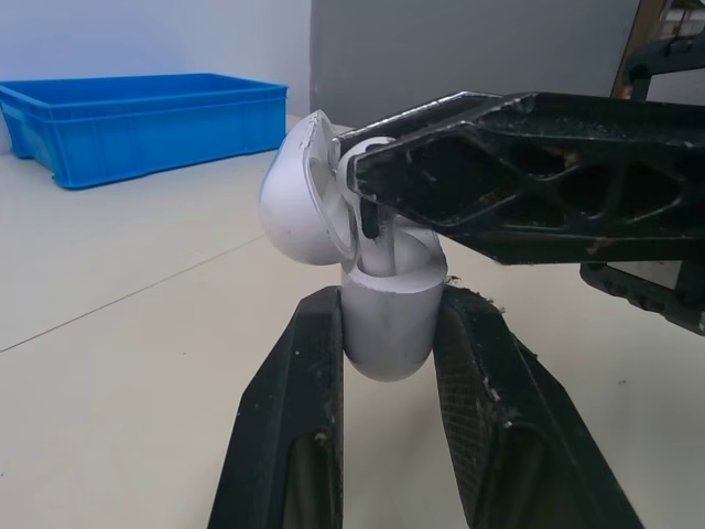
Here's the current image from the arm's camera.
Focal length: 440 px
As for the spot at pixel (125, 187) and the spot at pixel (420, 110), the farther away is the spot at pixel (125, 187).
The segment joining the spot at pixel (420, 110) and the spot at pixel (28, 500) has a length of 7.1 inches.
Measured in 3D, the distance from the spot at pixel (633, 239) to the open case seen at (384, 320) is 1.7 inches.
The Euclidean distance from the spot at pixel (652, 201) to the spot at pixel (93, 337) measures 10.0 inches.
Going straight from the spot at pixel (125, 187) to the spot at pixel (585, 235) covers 18.4 inches.
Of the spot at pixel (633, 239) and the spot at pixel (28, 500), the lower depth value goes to the spot at pixel (633, 239).
